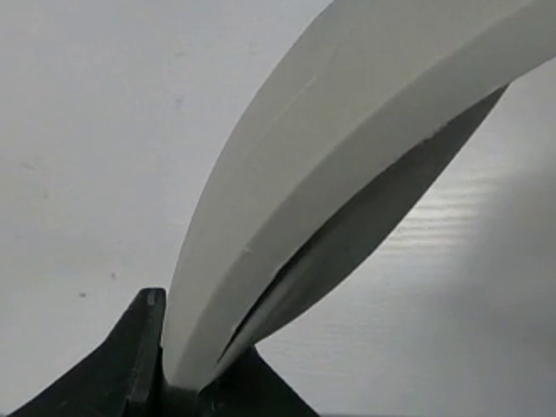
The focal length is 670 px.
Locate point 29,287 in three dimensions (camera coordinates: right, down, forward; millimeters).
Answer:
(-160, 51, 415)

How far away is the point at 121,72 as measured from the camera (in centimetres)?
39.8

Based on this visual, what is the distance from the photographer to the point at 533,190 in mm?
315

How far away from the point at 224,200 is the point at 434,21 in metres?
0.04

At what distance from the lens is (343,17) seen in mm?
92

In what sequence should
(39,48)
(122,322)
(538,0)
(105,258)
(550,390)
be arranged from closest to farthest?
(538,0) → (122,322) → (550,390) → (105,258) → (39,48)

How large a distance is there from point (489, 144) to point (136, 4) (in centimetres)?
21.8

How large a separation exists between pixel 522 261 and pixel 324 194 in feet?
0.85

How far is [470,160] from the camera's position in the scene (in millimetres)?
326

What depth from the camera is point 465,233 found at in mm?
324

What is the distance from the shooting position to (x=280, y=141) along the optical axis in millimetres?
84

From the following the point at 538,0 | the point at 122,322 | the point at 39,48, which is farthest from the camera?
the point at 39,48

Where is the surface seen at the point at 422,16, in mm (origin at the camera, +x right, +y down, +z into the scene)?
(17, -22, 80)

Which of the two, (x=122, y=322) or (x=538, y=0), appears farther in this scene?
(x=122, y=322)

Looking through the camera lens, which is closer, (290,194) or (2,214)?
(290,194)

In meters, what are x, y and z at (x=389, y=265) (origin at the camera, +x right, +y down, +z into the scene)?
(0.054, 0.028, 0.336)

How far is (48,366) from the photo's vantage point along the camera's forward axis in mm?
408

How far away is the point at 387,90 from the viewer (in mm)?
75

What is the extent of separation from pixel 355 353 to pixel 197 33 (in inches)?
7.76

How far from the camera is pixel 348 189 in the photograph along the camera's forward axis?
78 mm

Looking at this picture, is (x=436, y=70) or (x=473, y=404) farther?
(x=473, y=404)

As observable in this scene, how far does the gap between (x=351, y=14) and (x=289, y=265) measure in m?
0.03
